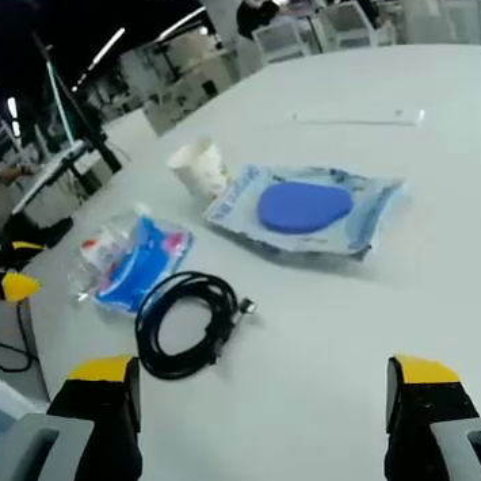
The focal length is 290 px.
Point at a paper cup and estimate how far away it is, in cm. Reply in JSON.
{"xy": [197, 164], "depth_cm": 32.4}
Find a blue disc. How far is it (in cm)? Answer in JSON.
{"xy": [293, 206], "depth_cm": 29.4}
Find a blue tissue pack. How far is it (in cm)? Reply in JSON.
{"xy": [236, 212], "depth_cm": 33.8}
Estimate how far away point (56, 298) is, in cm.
40.2
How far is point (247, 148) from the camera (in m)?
0.489
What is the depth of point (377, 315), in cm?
18.8
